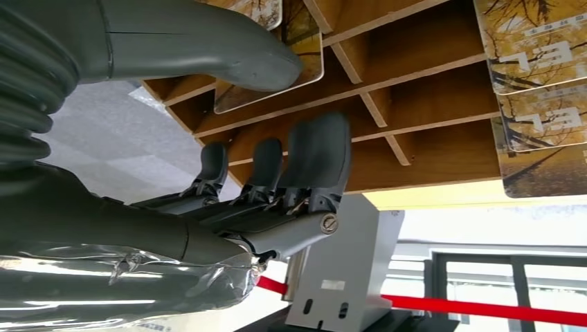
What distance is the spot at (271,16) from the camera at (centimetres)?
About 14 centimetres
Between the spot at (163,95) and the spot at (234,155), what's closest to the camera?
The spot at (163,95)
